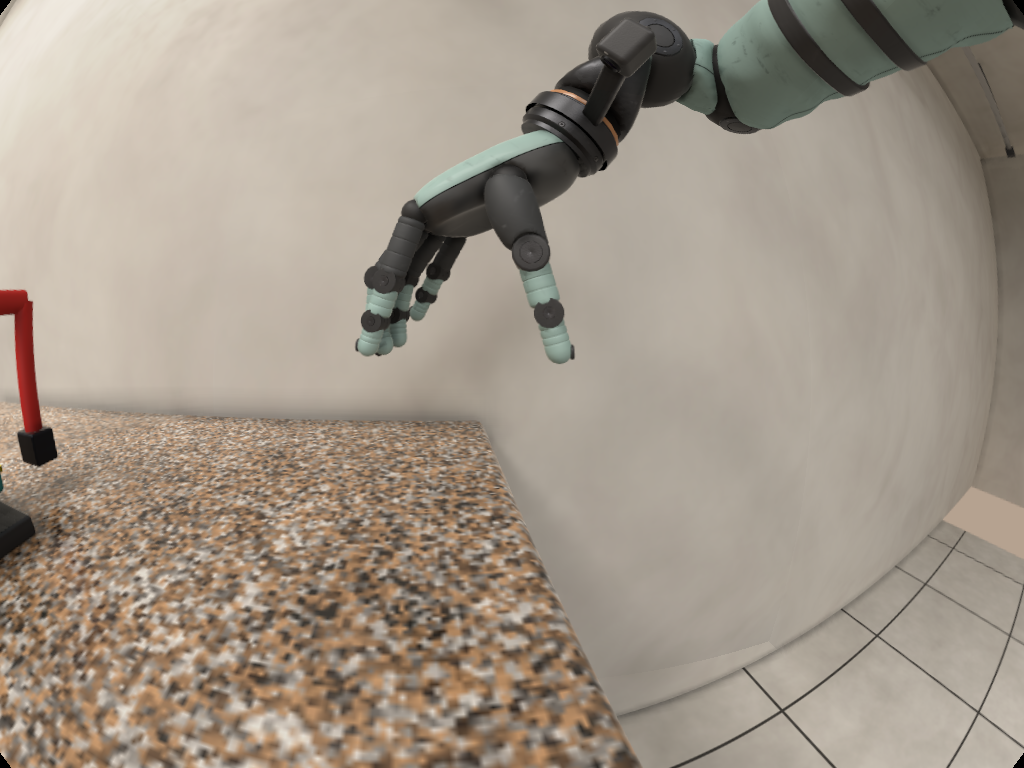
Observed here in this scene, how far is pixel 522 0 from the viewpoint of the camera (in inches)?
16.06

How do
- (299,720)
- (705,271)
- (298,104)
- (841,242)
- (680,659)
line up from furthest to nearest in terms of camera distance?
(680,659), (841,242), (705,271), (298,104), (299,720)

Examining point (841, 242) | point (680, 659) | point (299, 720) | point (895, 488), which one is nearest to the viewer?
point (299, 720)

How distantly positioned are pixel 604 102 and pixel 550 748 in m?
0.283

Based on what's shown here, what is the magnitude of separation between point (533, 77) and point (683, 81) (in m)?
0.385

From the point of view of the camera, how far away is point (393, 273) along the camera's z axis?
0.209 m

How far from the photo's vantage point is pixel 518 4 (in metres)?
0.409

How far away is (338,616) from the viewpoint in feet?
0.469

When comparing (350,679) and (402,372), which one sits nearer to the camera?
(350,679)

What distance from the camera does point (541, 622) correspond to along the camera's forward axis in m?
0.153

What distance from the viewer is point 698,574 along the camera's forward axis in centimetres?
65.7

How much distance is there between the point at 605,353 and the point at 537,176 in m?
0.367

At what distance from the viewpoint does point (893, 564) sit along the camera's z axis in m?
1.022

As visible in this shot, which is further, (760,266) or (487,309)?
(760,266)

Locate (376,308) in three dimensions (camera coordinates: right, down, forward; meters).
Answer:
(-0.081, -0.045, 0.214)

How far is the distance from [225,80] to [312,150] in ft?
0.834

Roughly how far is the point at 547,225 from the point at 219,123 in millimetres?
544

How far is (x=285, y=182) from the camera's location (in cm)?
40.8

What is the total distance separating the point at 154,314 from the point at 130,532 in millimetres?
427

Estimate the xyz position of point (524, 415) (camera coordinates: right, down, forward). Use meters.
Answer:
(0.017, 0.044, 0.526)

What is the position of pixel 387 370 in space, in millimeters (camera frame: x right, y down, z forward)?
(-163, -18, 480)

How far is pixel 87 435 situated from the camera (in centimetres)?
27.6

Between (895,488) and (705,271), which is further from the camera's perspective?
(895,488)
